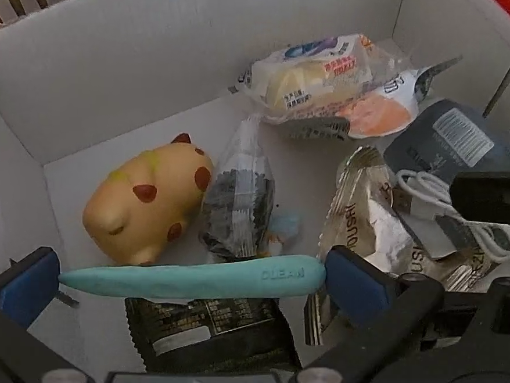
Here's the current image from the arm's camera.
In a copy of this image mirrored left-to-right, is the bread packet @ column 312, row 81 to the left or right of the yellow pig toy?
left

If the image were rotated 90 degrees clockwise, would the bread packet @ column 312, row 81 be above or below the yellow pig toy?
below

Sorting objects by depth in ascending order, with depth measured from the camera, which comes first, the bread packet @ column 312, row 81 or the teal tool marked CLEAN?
the teal tool marked CLEAN

